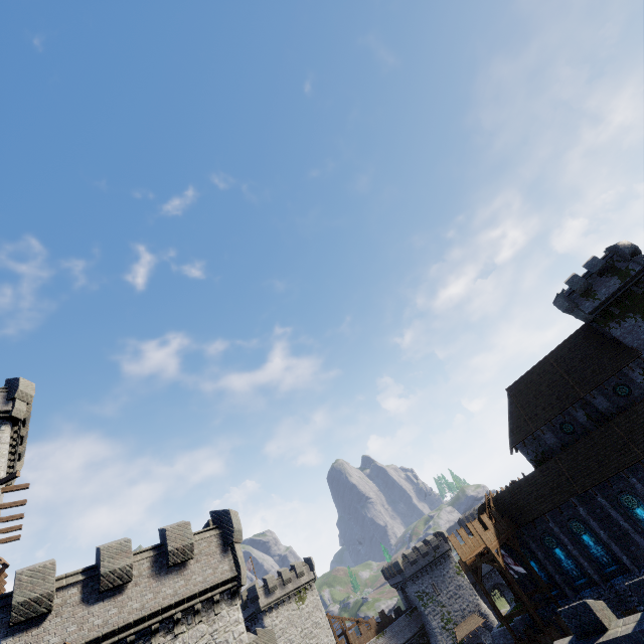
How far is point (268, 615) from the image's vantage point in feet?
146

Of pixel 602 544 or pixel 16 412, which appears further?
pixel 602 544

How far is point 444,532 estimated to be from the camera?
59.6 meters

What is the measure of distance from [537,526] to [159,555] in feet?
111

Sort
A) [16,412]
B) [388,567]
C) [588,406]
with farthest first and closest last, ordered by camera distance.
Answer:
1. [388,567]
2. [588,406]
3. [16,412]

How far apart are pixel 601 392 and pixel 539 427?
651 centimetres

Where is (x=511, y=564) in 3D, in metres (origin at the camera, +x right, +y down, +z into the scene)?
(16.84, 21.49, 28.59)

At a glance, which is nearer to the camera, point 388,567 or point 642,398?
point 642,398

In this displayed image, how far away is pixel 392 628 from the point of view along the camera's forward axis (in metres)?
51.2

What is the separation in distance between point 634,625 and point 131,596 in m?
20.9

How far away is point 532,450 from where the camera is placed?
34.8 m

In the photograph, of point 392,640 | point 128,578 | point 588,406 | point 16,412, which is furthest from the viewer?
point 392,640

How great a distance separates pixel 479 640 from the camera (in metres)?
50.8

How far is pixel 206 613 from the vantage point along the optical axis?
1667 cm

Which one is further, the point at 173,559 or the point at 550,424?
the point at 550,424

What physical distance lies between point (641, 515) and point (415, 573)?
41.4 meters

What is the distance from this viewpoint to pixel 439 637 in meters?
50.5

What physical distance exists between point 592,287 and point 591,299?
47.6 inches

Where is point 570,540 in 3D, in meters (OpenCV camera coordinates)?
(22.57, 19.91, 29.30)

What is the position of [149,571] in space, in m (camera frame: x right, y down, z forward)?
(-8.82, 12.73, 16.45)

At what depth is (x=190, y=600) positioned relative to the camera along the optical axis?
54.1ft

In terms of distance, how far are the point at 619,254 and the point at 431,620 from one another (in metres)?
59.5

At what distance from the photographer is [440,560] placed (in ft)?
187
